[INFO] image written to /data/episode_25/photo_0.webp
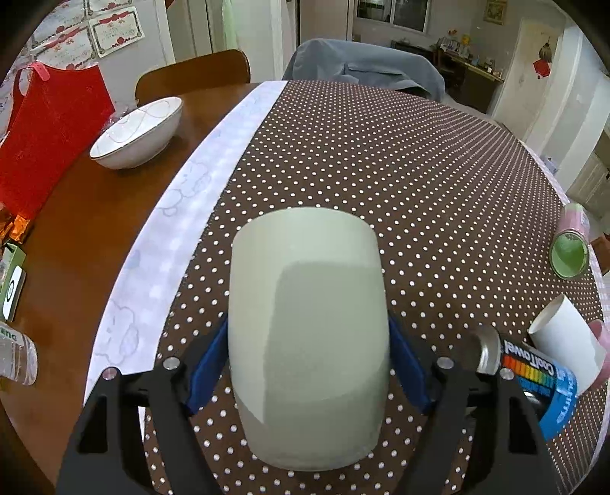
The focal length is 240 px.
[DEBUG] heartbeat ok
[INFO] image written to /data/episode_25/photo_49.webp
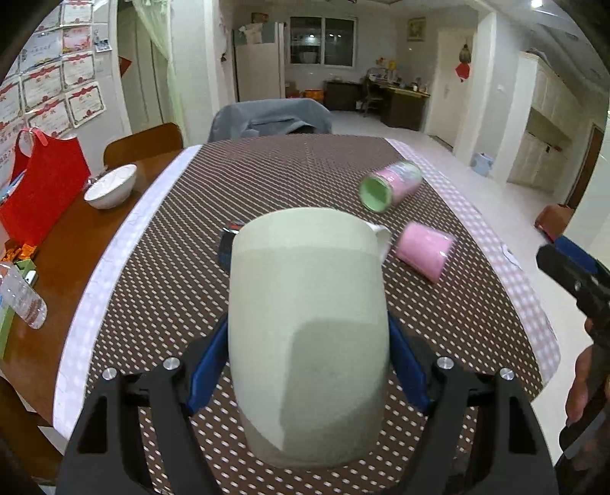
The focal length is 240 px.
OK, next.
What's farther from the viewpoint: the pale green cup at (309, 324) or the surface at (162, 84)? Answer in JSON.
{"result": "surface at (162, 84)"}
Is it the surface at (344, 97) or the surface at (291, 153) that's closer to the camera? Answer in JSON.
{"result": "surface at (291, 153)"}
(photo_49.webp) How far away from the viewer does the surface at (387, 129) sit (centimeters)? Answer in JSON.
{"result_cm": 320.2}
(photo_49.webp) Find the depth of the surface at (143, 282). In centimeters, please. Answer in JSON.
{"result_cm": 27.9}
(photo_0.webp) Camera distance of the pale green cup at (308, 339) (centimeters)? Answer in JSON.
{"result_cm": 7.5}
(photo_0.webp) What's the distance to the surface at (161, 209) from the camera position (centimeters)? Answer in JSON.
{"result_cm": 20.6}
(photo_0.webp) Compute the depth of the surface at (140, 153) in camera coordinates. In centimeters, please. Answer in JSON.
{"result_cm": 23.6}
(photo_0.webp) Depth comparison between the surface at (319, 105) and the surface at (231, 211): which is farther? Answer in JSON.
{"result": "surface at (319, 105)"}
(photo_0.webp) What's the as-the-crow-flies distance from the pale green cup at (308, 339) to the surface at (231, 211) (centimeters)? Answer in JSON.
{"result_cm": 16.3}
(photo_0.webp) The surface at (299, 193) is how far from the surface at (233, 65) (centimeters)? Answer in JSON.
{"result_cm": 58.9}
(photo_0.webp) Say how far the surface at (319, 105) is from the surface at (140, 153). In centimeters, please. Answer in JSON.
{"result_cm": 28.7}
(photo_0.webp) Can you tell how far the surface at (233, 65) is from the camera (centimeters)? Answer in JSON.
{"result_cm": 48.2}
